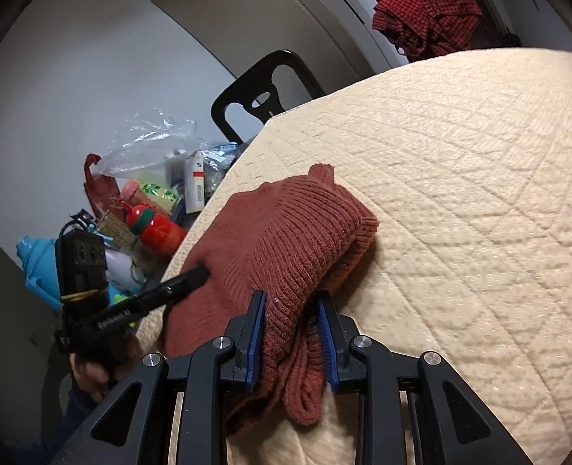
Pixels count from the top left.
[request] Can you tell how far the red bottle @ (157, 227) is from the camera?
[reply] I'd say 39.9 cm.
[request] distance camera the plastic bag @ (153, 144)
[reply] 41.1 cm.
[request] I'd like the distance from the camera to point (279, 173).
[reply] Looks like 31.9 cm.
